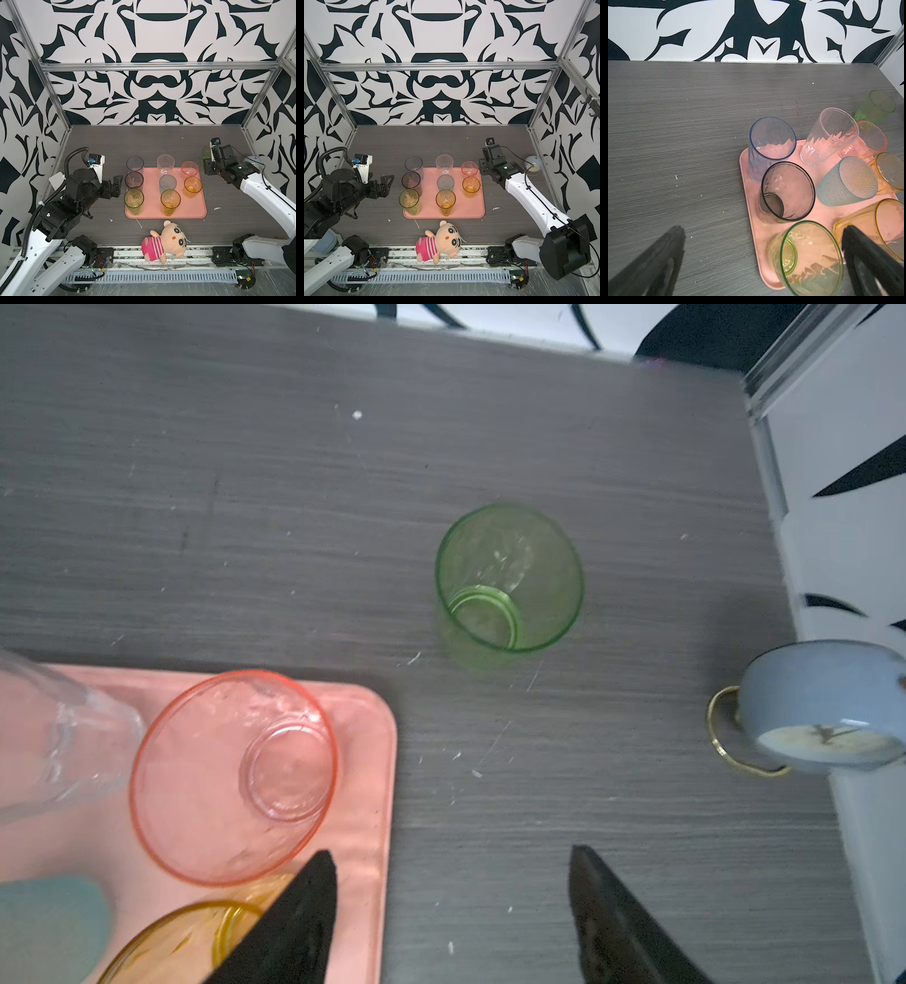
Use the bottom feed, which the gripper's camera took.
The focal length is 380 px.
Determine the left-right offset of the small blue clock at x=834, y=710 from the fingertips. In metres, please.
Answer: right 0.222
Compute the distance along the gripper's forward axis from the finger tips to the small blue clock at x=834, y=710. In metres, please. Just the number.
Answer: 0.117
